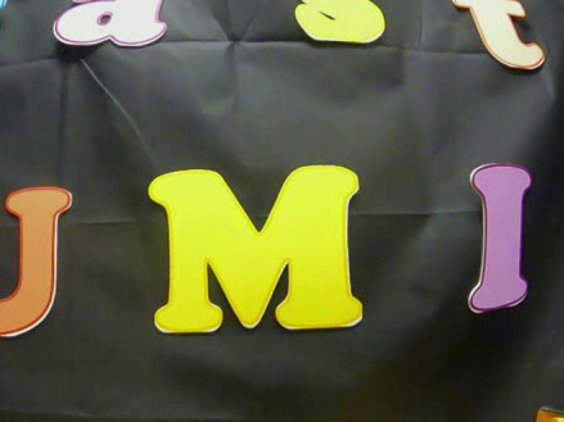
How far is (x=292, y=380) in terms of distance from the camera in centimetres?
54.2

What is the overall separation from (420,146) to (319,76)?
19.7 centimetres

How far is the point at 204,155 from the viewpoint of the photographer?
1.785ft

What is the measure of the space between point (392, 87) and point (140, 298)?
53.5 centimetres

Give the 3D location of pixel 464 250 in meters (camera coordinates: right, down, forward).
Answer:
(0.301, 0.060, 0.618)

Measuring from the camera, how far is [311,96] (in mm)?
590

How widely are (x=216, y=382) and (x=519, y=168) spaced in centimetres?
64.0

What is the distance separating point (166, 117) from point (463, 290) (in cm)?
54.0

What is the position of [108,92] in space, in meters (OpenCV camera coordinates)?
(-0.235, -0.202, 0.527)

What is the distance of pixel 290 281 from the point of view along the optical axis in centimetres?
55.2

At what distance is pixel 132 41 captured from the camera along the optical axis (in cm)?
53.6

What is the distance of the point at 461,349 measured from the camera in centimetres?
60.9

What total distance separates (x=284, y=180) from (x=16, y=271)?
40.5 cm

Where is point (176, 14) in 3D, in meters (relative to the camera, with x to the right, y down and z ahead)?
(-0.139, -0.356, 0.558)

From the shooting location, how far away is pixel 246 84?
57.0 centimetres

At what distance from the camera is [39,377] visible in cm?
45.1

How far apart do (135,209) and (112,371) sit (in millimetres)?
259

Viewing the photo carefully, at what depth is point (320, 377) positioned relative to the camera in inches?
21.78
